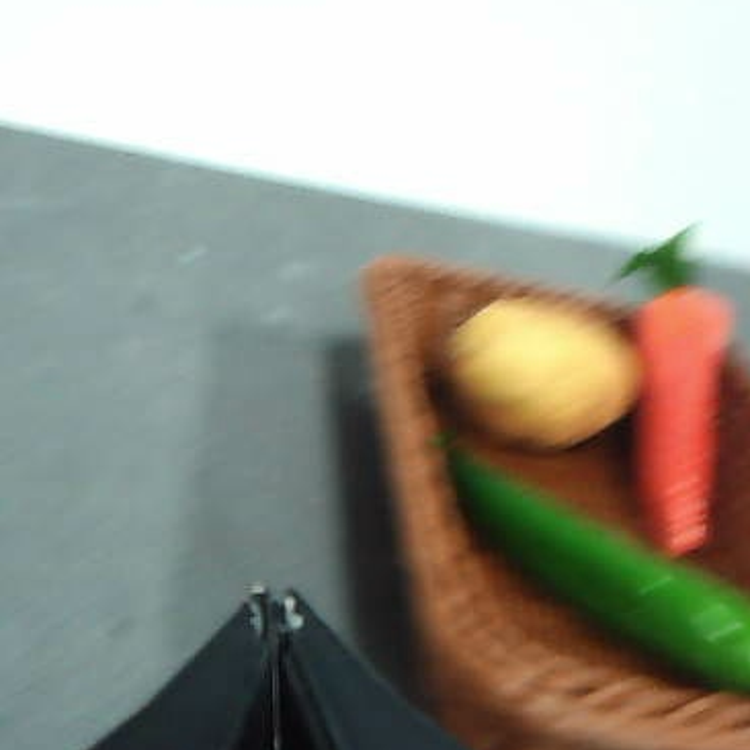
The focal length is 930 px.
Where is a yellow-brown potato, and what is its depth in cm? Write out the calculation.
Location: (546, 371)
Opposite edges: (445, 354), (635, 395)
Apparent span = sqrt((635 - 445)^2 + (395 - 354)^2) = 194 px
True span: about 8.9 cm
Depth = focal length * true span / apparent span = 930 * 8.9 / 194 = 42.7 cm
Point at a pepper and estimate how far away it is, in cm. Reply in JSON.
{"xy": [623, 578], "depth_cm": 31.7}
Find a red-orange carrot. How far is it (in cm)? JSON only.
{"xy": [681, 412], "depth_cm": 41.2}
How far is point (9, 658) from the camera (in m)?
0.274
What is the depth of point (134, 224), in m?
0.591
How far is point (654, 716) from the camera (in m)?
0.229
